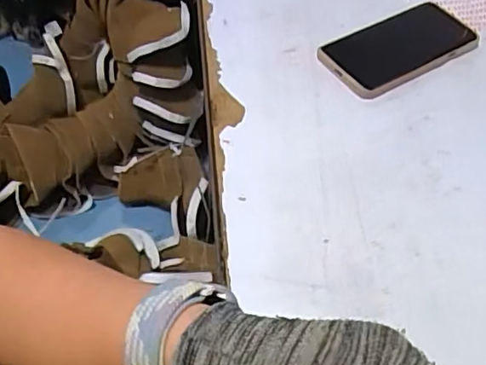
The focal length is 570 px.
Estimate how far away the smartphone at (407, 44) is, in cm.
56.9
